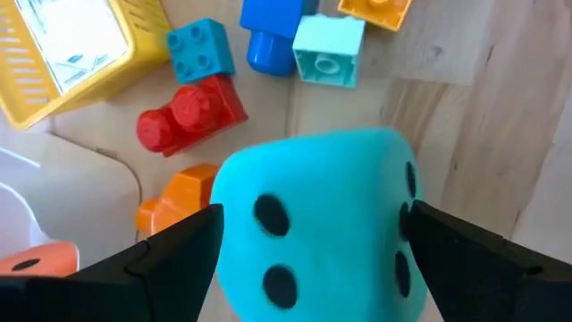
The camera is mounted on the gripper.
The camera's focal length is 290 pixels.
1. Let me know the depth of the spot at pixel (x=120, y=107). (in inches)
8.8 in
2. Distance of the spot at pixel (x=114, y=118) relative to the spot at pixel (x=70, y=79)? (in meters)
0.052 m
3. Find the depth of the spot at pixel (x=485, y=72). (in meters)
0.149 m
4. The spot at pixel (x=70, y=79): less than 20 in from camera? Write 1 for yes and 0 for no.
1
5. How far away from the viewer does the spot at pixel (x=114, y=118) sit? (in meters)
0.228 m
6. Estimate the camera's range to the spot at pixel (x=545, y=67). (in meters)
0.142 m
